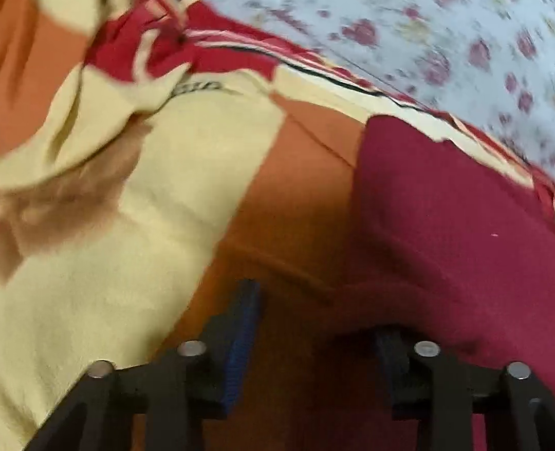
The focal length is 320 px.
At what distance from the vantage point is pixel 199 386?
0.238 ft

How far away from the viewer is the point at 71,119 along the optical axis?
0.516 ft

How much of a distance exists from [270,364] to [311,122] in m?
0.16

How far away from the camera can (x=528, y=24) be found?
191 millimetres

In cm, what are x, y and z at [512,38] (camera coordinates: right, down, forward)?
(22.4, -18.1, 20.2)

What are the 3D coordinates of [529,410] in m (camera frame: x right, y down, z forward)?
(0.057, 0.045, 0.047)

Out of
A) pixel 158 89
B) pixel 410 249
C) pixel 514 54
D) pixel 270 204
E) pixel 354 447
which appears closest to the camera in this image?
pixel 354 447

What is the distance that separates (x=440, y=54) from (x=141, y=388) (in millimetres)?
316

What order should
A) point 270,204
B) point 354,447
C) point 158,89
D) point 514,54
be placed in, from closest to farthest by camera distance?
point 354,447 → point 270,204 → point 158,89 → point 514,54

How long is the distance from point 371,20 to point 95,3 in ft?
0.83

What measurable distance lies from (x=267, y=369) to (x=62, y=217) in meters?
0.11

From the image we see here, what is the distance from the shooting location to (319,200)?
0.542ft

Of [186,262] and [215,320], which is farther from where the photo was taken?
[186,262]

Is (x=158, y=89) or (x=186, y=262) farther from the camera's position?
(x=158, y=89)

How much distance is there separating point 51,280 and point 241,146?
0.12 m

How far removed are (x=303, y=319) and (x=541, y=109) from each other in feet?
1.02

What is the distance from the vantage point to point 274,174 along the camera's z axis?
16.9 cm

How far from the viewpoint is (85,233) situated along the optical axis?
0.12 m

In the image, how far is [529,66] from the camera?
0.678 ft

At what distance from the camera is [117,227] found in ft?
0.41

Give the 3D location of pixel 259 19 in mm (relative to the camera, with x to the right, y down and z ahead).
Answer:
(-22, -197, 257)

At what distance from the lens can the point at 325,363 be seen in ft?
0.38

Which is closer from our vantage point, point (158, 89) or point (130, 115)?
point (130, 115)
